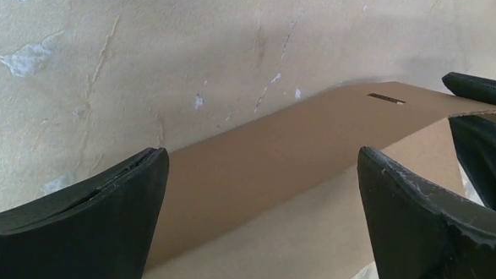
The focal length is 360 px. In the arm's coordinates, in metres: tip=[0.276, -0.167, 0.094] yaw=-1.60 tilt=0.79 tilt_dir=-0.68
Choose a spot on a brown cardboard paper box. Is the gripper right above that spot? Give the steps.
Brown cardboard paper box: at (260, 232)
Where the gripper would land: (194, 108)
Offset right in the picture: about -0.007 m, after correcting for the viewing angle (in raw pixels, the point is right of the landing spot)
Offset up in the picture: about -0.025 m
Picture right, in the arm's axes = (cos(yaw), sin(yaw)) = (cos(-1.60), sin(-1.60)) = (-0.029, -1.000)
Picture up, in the arm's axes = (-sin(yaw), cos(yaw)) = (1.000, -0.029)
Move = offset right * picture right + offset up * picture up = -0.007 * (-0.029, -1.000) + (-0.025) * (1.000, -0.029) = (-0.025, 0.008) m
Target = tip + move = (0.276, -0.167) + (-0.025, 0.008) = (0.251, -0.159) m
Distance to move = sqrt((-0.025)^2 + 0.008^2) = 0.026 m
Lined up (within 0.02 m)? 0.026 >= 0.02, so no
